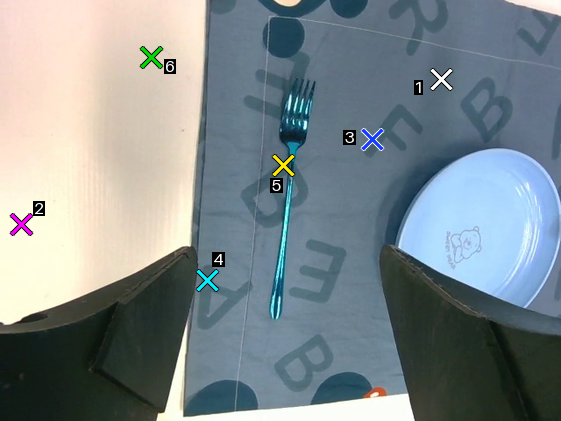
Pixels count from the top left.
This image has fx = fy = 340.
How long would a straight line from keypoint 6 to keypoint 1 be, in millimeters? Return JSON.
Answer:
{"estimate_mm": 255}
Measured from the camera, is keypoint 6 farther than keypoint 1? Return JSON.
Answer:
{"estimate": false}
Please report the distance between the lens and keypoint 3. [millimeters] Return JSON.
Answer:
{"estimate_mm": 312}
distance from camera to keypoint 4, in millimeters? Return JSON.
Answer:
{"estimate_mm": 298}
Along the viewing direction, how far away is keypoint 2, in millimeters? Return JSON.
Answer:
{"estimate_mm": 256}
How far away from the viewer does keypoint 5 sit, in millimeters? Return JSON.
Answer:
{"estimate_mm": 296}
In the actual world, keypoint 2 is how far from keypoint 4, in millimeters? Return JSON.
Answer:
{"estimate_mm": 147}
